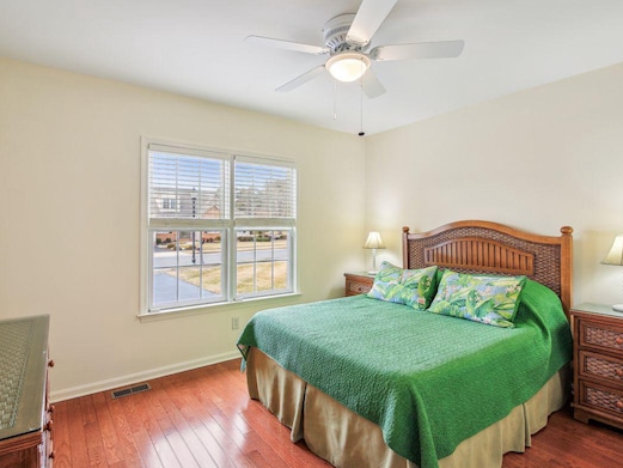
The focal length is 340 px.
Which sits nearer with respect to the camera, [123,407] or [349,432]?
[349,432]

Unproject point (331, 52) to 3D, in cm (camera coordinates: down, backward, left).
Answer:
(-111, -209, -12)

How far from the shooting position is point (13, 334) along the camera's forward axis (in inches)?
63.5

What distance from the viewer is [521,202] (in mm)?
3271

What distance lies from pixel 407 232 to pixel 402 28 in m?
2.33

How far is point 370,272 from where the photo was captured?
14.2ft

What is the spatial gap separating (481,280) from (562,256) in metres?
0.72

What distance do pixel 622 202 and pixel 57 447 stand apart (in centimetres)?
431

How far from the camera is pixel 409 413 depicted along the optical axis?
1.59 m

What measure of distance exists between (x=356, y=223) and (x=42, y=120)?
352 cm

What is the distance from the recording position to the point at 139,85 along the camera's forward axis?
2869 millimetres

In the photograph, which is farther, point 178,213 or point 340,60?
point 178,213

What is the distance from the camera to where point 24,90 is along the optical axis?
94.4 inches

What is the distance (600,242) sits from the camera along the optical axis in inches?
113

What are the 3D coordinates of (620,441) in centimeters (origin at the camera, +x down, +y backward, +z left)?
(135, -238, -200)

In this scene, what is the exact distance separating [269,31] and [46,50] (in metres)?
1.60

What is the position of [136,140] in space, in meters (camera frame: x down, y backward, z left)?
(-0.83, -2.90, 1.55)

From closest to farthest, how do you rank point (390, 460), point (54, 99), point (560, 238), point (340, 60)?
point (390, 460) < point (340, 60) < point (54, 99) < point (560, 238)

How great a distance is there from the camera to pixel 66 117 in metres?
2.57

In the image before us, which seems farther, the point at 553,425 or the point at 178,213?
the point at 178,213

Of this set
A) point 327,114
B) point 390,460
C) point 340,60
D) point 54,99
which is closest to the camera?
point 390,460

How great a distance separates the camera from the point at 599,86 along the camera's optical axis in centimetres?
285

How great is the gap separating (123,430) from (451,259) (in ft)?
10.7
